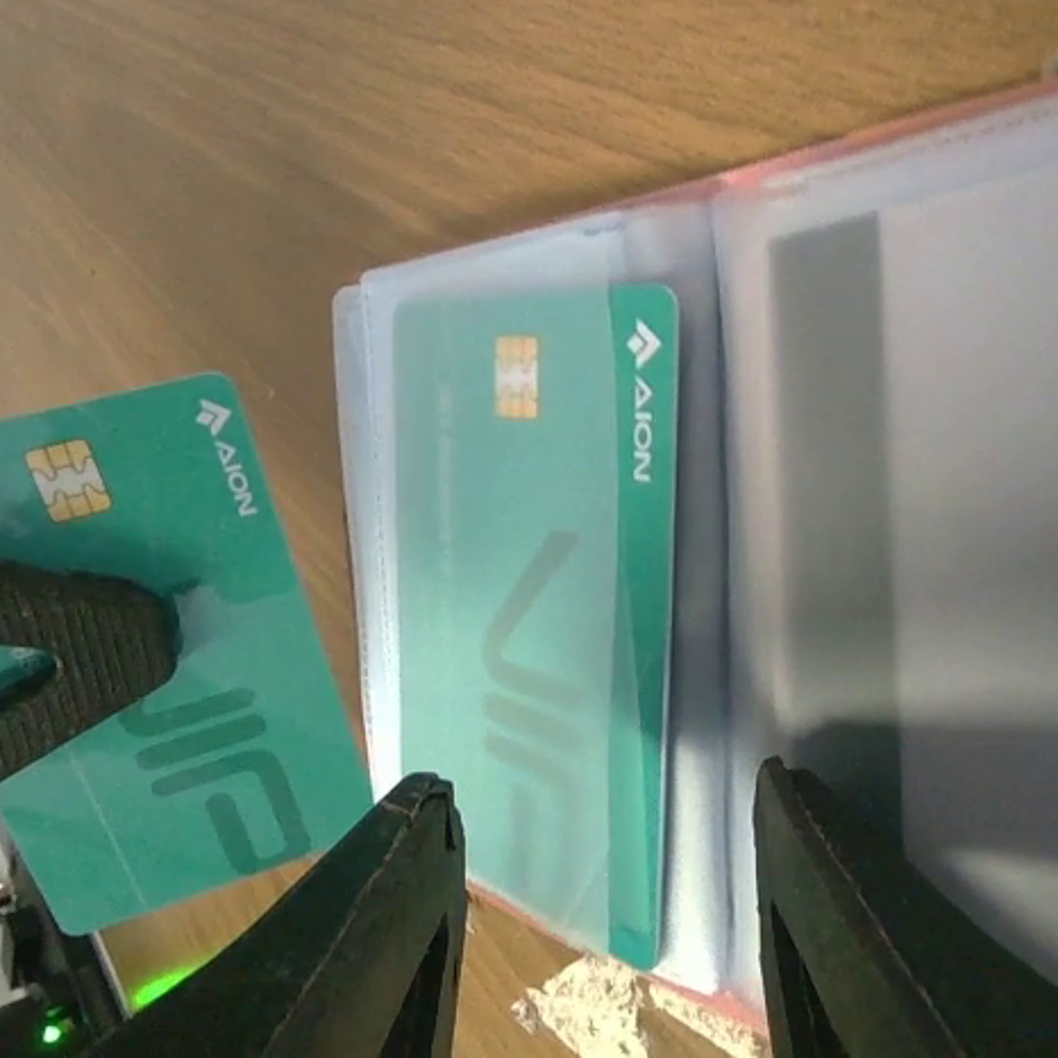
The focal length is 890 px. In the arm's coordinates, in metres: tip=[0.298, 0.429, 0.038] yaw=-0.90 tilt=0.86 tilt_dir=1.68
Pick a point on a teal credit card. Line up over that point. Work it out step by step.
Teal credit card: pixel (534, 398)
Going straight down, the gripper lands at: (702, 785)
Error right in the image ≈ -0.021 m
Error up in the image ≈ 0.047 m
Image right, in the arm's axes = (cos(yaw), sin(yaw)) = (cos(-0.90), sin(-0.90)) = (0.622, -0.783)
Image up, in the arm's axes = (-sin(yaw), cos(yaw)) = (0.783, 0.622)
Move = error right * image right + error up * image up = -0.021 * (0.622, -0.783) + 0.047 * (0.783, 0.622) = (0.024, 0.046) m
New position = tip + move = (0.298, 0.429) + (0.024, 0.046) = (0.322, 0.475) m
Length of the move = sqrt(0.024^2 + 0.046^2) = 0.052 m
Lined up to begin with (within 0.02 m)? 0.052 >= 0.02, so no
